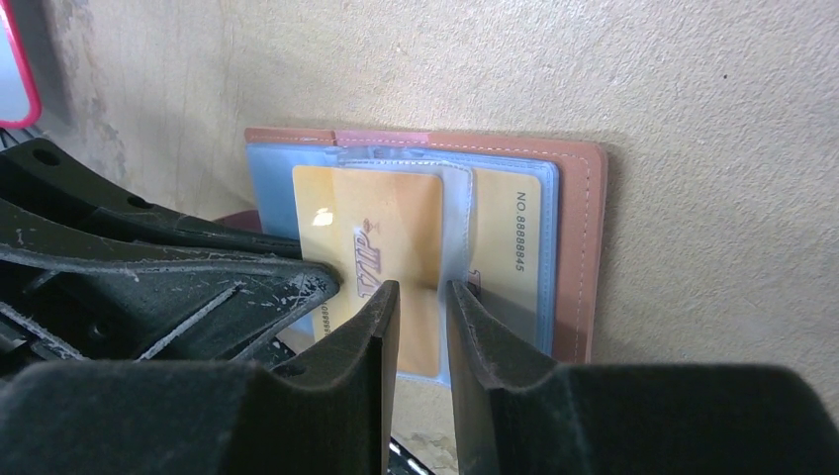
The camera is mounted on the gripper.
[request] Give the horizontal offset in the image from the fingertips to the gold card located at (x=368, y=212).
[reply] 2 cm to the left
